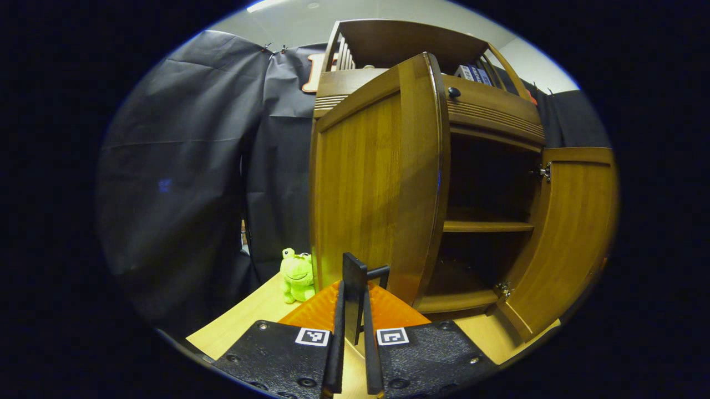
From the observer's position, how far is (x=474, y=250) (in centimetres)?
56.1

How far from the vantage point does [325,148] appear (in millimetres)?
314

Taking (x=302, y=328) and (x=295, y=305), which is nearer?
(x=302, y=328)

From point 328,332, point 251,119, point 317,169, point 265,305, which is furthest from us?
point 251,119

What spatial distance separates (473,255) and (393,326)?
2.230 feet

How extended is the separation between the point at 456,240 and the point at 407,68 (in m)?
0.692

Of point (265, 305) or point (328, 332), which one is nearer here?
point (328, 332)

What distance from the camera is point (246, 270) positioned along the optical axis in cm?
63.8

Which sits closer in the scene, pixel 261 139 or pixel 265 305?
pixel 265 305

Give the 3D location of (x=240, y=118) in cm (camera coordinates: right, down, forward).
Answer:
(-44.3, -35.6, 51.6)

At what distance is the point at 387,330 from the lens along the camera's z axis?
2.60 inches

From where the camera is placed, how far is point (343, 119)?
24.8 centimetres

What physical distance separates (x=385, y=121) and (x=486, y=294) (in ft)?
1.900

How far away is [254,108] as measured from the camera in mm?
565

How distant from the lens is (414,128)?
13.0 cm

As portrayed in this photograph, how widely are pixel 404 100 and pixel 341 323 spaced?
0.197 m

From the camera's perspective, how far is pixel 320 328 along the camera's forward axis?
0.233 feet

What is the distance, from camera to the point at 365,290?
0.113 metres

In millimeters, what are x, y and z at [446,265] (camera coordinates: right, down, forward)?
(346, 282, 561)

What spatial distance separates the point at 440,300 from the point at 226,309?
83.5 centimetres

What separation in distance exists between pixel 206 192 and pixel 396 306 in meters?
0.611

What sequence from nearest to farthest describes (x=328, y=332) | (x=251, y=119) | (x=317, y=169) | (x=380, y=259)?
(x=328, y=332)
(x=380, y=259)
(x=317, y=169)
(x=251, y=119)

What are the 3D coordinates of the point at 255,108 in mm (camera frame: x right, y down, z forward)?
(-417, -436, 572)
